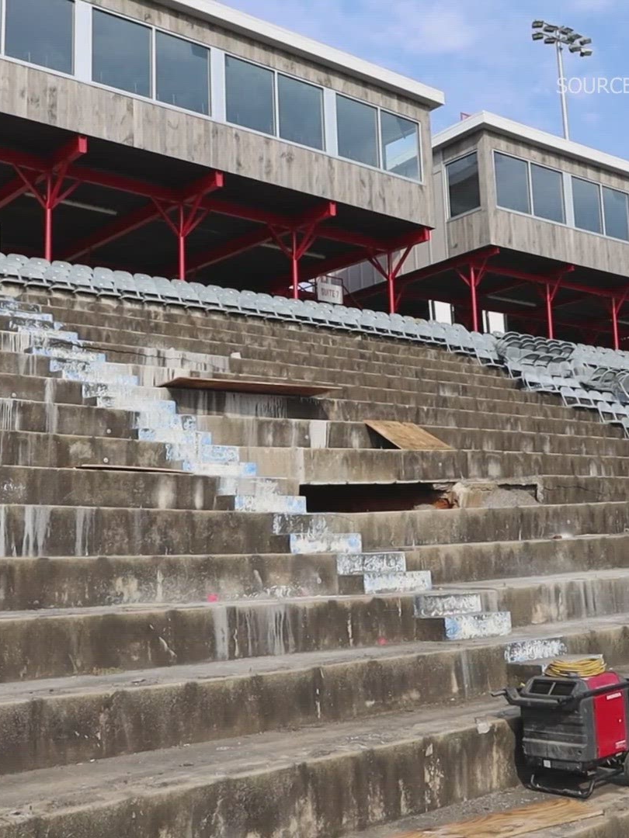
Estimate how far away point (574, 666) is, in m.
3.779
